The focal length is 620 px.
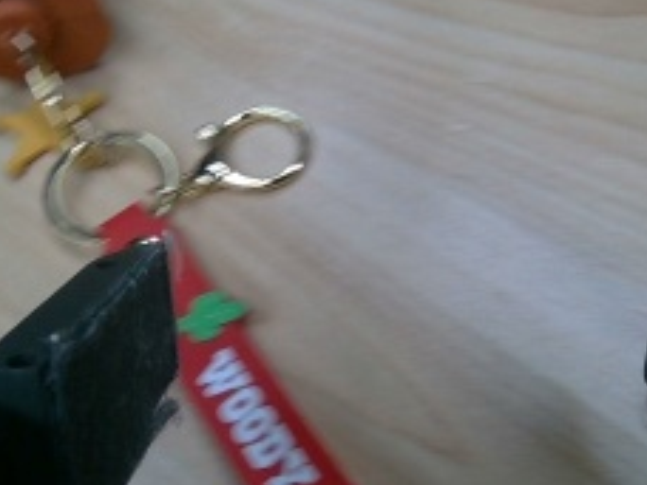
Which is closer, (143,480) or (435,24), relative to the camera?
(143,480)

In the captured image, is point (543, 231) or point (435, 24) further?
point (435, 24)

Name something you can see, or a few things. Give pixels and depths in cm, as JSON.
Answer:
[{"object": "red keychain strap", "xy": [271, 452], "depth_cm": 11.5}]

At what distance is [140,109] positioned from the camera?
164mm

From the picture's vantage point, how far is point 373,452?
0.120m

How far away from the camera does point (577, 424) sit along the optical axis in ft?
0.381

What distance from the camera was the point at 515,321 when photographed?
12.6 cm

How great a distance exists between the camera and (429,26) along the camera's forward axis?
0.162 metres

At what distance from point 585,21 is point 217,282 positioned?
0.114 meters

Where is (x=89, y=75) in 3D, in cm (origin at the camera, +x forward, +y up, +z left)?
(17.1, 4.5, 6.3)

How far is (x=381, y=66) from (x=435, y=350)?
7.5cm

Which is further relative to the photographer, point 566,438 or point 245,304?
point 245,304

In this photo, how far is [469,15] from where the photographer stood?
161 mm

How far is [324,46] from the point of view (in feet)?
0.536

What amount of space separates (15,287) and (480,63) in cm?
12.5

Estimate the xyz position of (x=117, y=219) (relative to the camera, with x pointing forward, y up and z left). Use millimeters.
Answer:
(146, 5, 47)

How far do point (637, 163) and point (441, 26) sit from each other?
6.1 centimetres

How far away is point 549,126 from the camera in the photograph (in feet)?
0.475
